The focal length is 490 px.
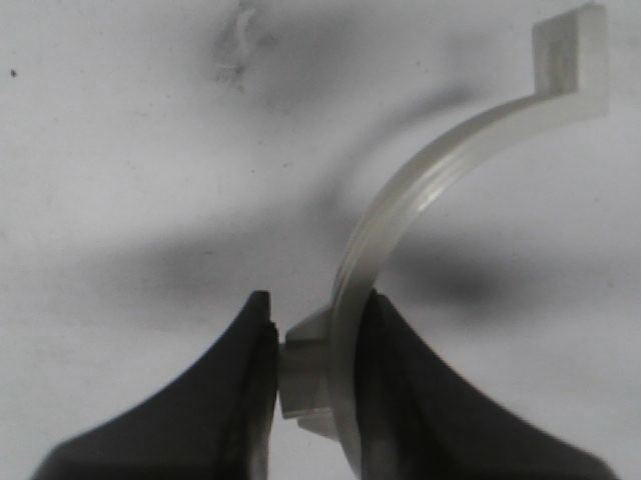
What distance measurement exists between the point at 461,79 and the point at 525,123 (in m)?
0.05

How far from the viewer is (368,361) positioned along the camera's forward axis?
10.9cm

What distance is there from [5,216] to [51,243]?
0.050 feet

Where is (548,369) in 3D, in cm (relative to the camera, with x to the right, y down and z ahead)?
(8.0, 5.4, 17.5)

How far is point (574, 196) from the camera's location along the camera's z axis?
164 millimetres

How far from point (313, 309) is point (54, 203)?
8.7cm

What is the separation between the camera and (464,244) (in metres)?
0.16

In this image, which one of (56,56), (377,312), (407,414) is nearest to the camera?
(407,414)

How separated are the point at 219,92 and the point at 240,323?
0.250 ft

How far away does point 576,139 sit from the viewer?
0.16 metres

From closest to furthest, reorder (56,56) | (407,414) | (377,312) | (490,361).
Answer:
(407,414) → (377,312) → (56,56) → (490,361)

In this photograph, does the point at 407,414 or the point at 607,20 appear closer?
the point at 407,414

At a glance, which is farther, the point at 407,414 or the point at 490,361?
the point at 490,361

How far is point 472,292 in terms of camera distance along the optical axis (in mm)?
167

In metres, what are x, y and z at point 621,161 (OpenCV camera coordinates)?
(0.098, -0.018, 0.162)

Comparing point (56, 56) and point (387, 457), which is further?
point (56, 56)

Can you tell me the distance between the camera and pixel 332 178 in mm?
156

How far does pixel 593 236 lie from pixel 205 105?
13.4 cm

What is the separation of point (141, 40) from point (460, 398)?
0.13 meters

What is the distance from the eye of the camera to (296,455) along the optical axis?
0.572ft

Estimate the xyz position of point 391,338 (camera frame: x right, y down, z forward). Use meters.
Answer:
(0.014, 0.024, 0.096)

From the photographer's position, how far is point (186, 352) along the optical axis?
164mm

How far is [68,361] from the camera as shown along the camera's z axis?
0.530ft
